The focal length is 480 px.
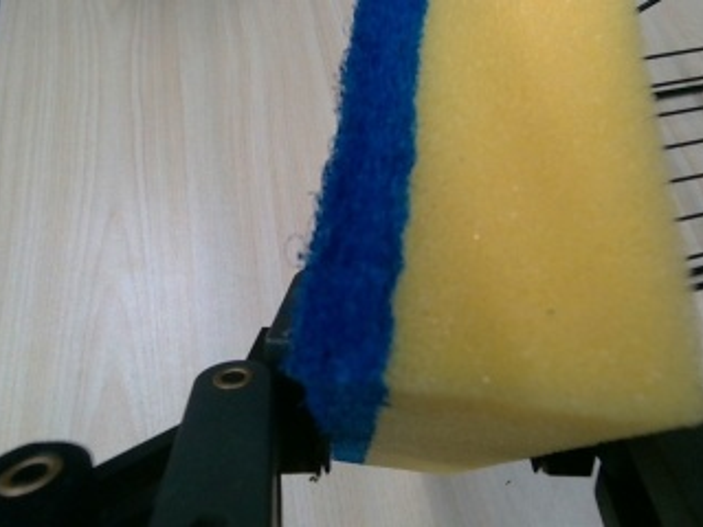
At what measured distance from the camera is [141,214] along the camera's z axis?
9.51 inches

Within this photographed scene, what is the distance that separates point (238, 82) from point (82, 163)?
0.095 metres

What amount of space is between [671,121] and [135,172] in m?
0.294

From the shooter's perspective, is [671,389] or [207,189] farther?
[207,189]

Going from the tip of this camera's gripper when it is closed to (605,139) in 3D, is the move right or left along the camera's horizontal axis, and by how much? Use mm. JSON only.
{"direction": "right", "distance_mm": 16}

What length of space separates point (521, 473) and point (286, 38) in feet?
0.876

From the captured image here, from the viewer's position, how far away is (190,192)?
0.247 meters

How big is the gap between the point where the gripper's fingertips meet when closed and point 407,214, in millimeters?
63

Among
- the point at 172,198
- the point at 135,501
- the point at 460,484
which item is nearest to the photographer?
the point at 135,501

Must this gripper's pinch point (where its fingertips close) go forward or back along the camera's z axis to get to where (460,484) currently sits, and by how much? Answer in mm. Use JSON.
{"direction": "forward", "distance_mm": 77}

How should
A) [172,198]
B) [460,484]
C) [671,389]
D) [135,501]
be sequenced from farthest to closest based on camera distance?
[172,198]
[460,484]
[135,501]
[671,389]

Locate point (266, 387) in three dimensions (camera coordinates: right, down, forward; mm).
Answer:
(-13, 19, 74)

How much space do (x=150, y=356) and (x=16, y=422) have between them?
0.057m

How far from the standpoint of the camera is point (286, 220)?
0.239 meters

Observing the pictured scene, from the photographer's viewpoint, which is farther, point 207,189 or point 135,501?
point 207,189

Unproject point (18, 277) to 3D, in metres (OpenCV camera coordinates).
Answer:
(-0.155, 0.007, 0.228)

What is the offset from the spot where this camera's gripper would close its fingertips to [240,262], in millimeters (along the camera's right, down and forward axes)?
(-66, -7, 118)

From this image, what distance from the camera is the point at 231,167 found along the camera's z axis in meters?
0.252

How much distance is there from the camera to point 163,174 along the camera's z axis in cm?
25.1

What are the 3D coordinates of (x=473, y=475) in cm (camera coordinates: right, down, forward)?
(4.9, 8.5, 19.0)

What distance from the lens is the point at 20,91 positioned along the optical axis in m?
0.276

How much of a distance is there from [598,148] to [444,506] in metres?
0.171

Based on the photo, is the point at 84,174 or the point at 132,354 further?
the point at 84,174

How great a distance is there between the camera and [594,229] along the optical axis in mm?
51

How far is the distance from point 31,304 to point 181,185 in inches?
3.42

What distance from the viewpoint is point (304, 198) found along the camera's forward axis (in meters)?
0.244

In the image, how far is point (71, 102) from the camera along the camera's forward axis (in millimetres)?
272
